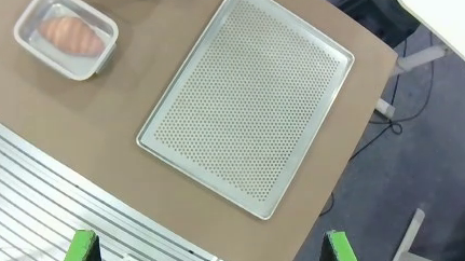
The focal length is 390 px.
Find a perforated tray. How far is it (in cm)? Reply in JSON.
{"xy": [238, 115], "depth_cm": 77.8}
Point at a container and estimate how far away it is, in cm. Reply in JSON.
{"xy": [52, 3], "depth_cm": 73.0}
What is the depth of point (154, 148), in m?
0.75
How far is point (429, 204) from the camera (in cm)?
176.7
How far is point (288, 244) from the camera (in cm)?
77.3
